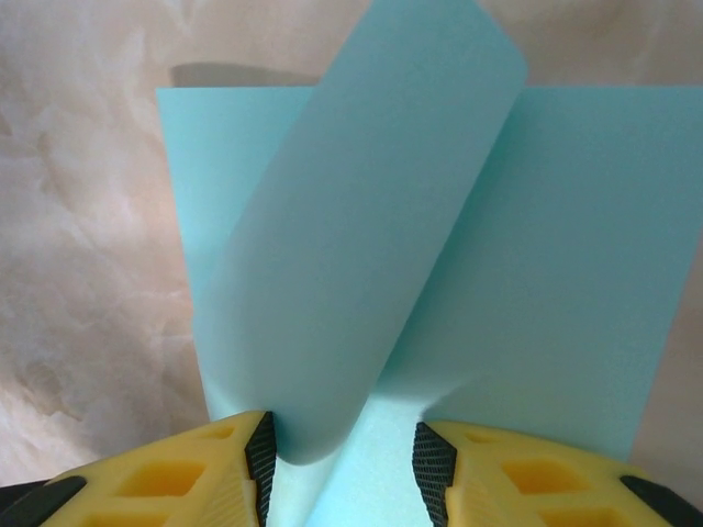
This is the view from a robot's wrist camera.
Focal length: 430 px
<question>Work out how far the paper at [560, 264] is from the camera's viewpoint. No need to be exact. Answer in a sentence.</question>
<answer>The paper at [560, 264] appears at a camera distance of 7 centimetres.</answer>
<question>What's nearer the camera in this picture, pixel [244, 444] or pixel [160, 236]? Answer in a sentence.</question>
<answer>Of pixel [244, 444] and pixel [160, 236], the camera is closer to pixel [244, 444].</answer>
<question>How far away does pixel [696, 191] sit from the point where this was shot? No need to be exact. Answer in a sentence.</question>
<answer>Relative to the camera, pixel [696, 191] sits at a depth of 5 centimetres.</answer>
<question>What distance is pixel [509, 240] from the camera at? No need to be exact. Answer in a sentence.</question>
<answer>The estimated depth of pixel [509, 240] from the camera is 7 centimetres.</answer>
<question>For this image, determine the depth of pixel [111, 267]. No need to be exact. Answer in a sentence.</question>
<answer>Measured from the camera, pixel [111, 267] is 12 centimetres away.</answer>
